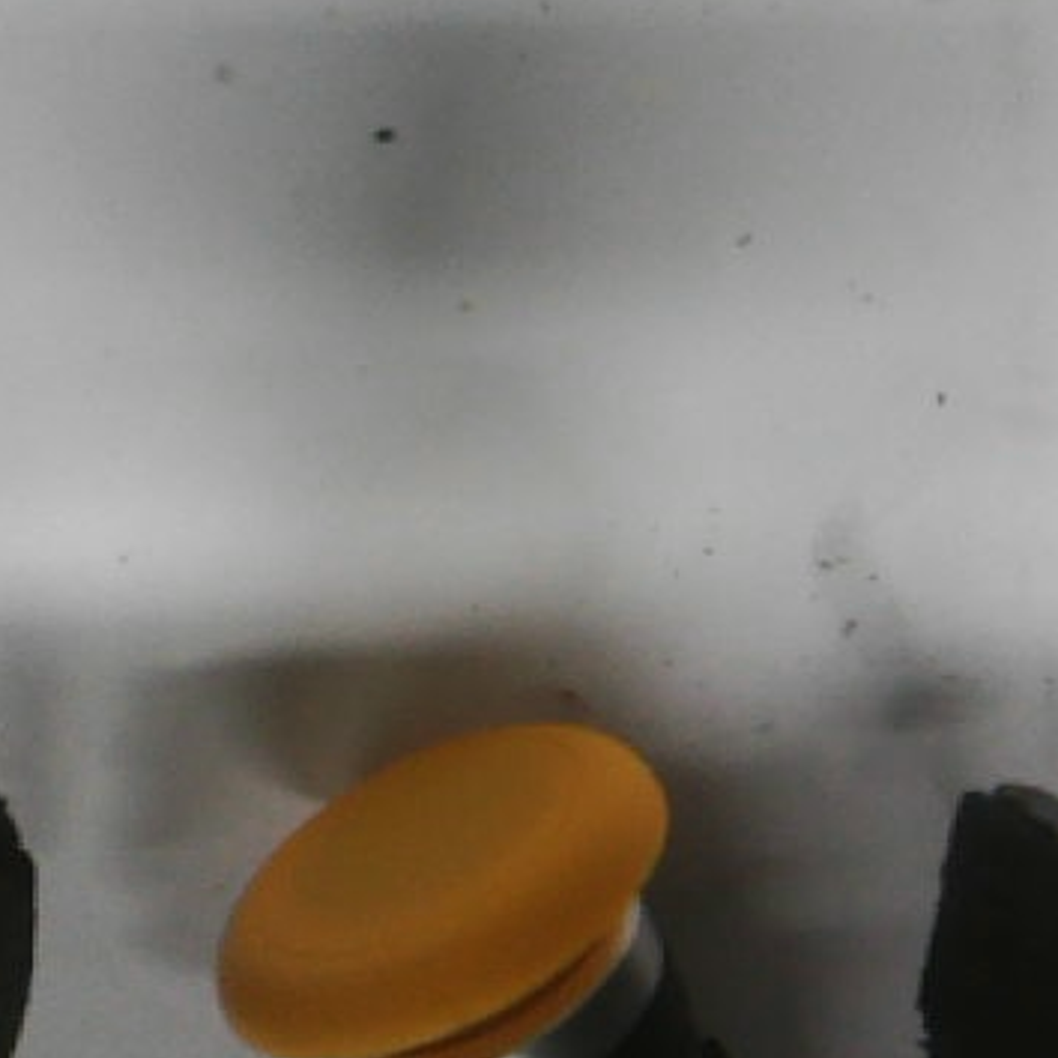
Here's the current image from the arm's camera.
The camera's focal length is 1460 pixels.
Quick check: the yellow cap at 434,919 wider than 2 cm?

Yes.

